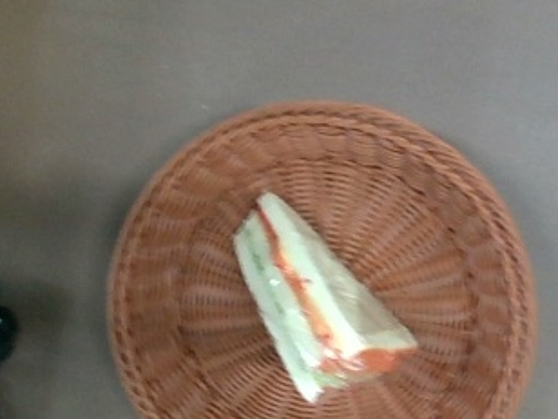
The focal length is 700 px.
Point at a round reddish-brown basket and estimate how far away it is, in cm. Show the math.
Location: (147, 354)
Edges: (109, 312), (535, 312)
Span in pixels = 535 - 109 = 426 px
Actual span ≈ 28.9 cm
Depth = focal length · actual span / span in pixels = 700 · 28.9 / 426 = 47.5 cm
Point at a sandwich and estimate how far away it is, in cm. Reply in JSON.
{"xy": [314, 305], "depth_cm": 42.1}
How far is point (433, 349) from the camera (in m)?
0.51
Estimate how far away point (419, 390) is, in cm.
51.4
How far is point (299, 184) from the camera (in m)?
0.50
